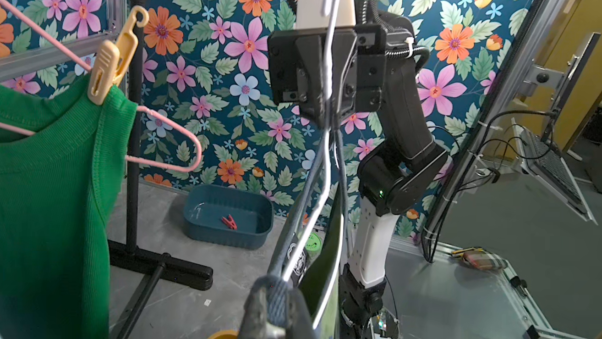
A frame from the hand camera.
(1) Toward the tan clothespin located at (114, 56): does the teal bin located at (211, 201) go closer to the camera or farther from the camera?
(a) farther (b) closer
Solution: (b) closer
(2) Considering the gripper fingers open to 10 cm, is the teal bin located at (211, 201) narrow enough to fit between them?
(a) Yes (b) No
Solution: (b) No
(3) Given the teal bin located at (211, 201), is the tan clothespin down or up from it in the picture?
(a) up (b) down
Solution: (a) up
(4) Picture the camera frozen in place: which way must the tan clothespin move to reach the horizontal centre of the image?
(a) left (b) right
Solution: (b) right
